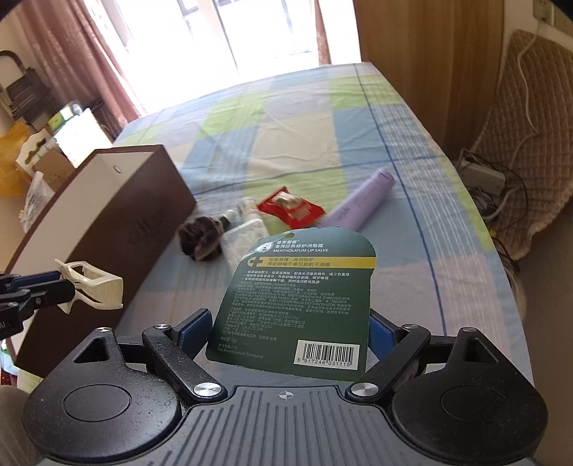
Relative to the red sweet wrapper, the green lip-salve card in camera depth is closer.
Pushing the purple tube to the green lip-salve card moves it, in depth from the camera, closer
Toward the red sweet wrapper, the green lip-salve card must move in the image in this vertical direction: up.
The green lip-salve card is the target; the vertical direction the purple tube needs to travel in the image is down.
